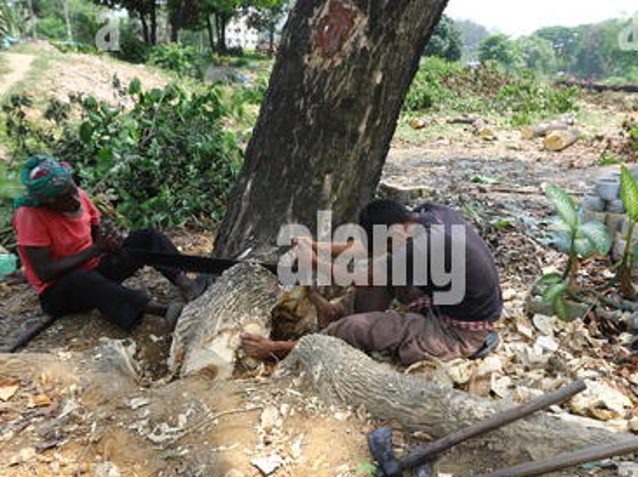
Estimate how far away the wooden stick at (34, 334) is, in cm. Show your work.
Opposite edges: (8, 351), (53, 316)
Physical size ~ 35.0 cm
Apparent size = sqrt((53 - 8)**2 + (351 - 316)**2) = 57 px
Focal length ~ 550 px
Depth = focal length * physical size / apparent size = 550 * 35.0 / 57 = 337.7 cm
